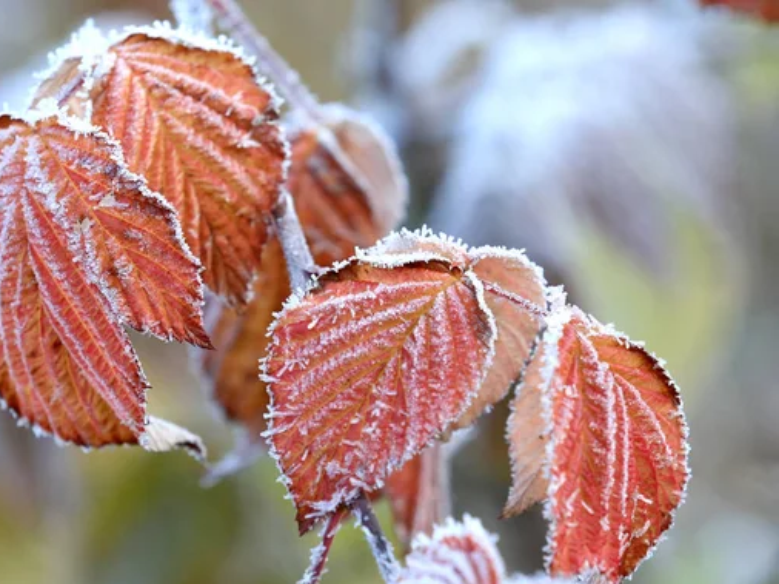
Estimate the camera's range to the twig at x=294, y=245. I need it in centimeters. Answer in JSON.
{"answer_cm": 30.5}
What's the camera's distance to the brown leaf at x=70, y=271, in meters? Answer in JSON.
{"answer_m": 0.282}
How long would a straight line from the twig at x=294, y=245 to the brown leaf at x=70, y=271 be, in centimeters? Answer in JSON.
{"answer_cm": 4.7}
